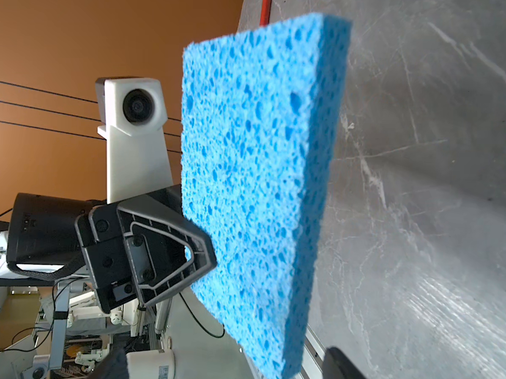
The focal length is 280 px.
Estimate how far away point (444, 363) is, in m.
0.191
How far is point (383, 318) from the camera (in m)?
0.234
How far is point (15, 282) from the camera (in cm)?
43.5
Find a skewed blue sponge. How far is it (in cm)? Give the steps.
Pixel: (263, 80)
Endpoints: (231, 335), (269, 25)
Span in pixels = √((269 − 231)² + (335 − 25)²) = 312 px
Actual span ≈ 11.7 cm
Depth = focal length × actual span ÷ span in pixels = 280 × 11.7 ÷ 312 = 10.5 cm
